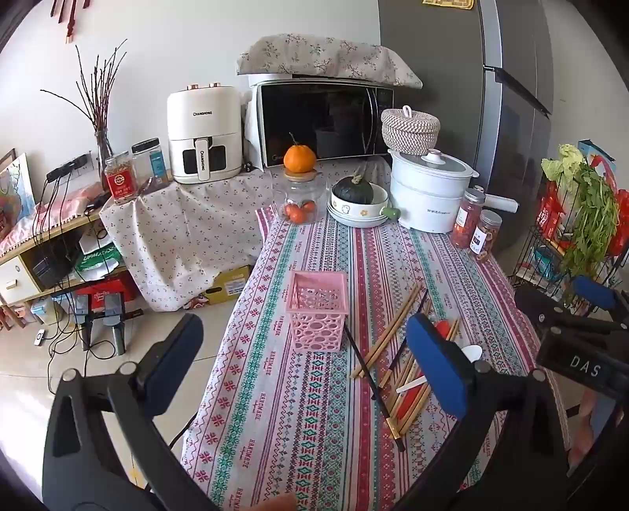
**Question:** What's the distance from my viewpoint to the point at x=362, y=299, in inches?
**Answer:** 16.3 inches

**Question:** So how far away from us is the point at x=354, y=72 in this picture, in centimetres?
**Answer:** 55.3 centimetres

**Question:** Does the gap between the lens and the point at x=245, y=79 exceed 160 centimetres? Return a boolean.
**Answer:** false

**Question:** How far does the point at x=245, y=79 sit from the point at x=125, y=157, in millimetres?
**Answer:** 523 millimetres

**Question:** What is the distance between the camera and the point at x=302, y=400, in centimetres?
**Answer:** 26.8 centimetres

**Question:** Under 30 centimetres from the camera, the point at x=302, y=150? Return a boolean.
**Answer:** false

